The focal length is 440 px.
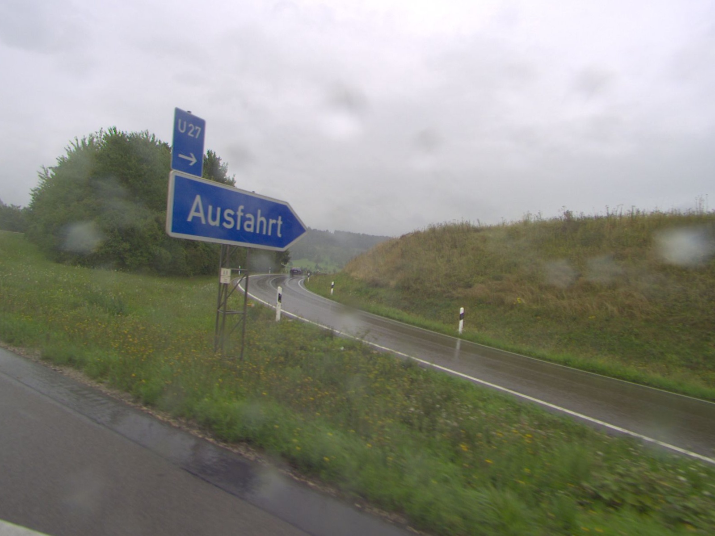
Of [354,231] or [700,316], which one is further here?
[700,316]

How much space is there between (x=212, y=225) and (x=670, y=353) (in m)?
14.5

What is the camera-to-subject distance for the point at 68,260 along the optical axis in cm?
2681

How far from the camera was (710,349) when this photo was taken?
44.5ft

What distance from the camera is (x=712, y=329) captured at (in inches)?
563

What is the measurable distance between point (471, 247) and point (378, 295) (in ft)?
23.5

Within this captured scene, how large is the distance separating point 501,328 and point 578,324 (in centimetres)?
315

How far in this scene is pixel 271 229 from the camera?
8362mm

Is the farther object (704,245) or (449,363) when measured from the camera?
(704,245)

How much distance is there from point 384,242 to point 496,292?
2885 cm

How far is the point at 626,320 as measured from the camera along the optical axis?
16.4m

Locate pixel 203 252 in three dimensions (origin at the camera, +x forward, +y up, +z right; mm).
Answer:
(7169, 238, -2518)

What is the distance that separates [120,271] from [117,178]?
1281 mm

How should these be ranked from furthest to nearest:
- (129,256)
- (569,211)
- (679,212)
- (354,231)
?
(569,211) → (679,212) → (354,231) → (129,256)

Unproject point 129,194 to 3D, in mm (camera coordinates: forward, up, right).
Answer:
(6429, 1026, -3319)

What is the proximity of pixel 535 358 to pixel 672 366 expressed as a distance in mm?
4059

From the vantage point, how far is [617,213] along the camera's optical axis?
2355 cm

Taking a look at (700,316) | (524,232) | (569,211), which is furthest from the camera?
(524,232)

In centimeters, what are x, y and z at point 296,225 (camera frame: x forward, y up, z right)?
(897, 83, -123)

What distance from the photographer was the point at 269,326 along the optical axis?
12.6 m

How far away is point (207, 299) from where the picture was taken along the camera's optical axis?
20.2m

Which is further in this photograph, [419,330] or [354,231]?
[419,330]

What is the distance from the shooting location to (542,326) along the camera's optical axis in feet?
59.2
